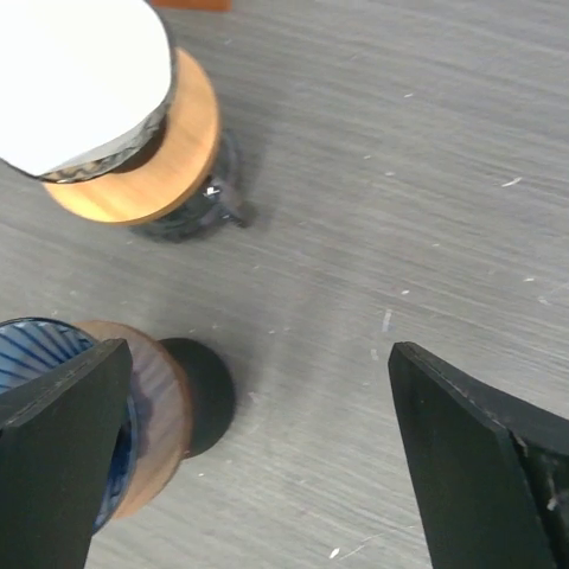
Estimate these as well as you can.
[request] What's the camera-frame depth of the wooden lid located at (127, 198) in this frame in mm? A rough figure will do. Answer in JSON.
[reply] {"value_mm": 305}
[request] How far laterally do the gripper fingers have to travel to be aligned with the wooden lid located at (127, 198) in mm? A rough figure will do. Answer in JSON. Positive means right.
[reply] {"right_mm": -79}
